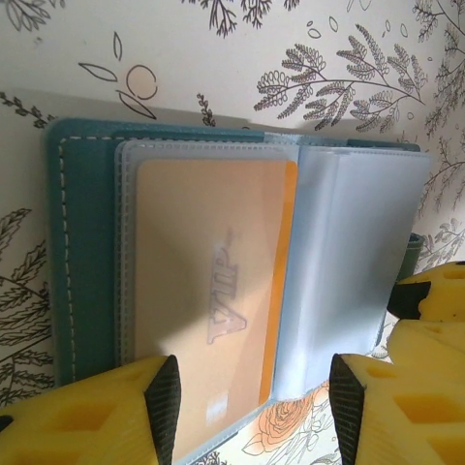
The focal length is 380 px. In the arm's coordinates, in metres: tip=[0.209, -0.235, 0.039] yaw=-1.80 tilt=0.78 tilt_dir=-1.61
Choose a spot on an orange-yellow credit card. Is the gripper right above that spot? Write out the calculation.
Orange-yellow credit card: at (207, 281)
Going straight down, the gripper lands at: (211, 342)
Offset right in the picture ≈ 0.000 m
Offset up in the picture ≈ 0.019 m
Picture right, in the arm's axes = (cos(yaw), sin(yaw)) = (cos(-1.80), sin(-1.80)) = (-0.227, -0.974)
Picture up, in the arm's axes = (-sin(yaw), cos(yaw)) = (0.974, -0.227)
Move = offset right · picture right + offset up · picture up = 0.000 · (-0.227, -0.974) + 0.019 · (0.974, -0.227) = (0.019, -0.004) m
Goal = tip + move = (0.209, -0.235) + (0.019, -0.004) = (0.228, -0.239) m
Distance to move = √(0.019² + (-0.004)²) = 0.019 m
Lined up (within 0.02 m)? 0.019 < 0.02, so yes
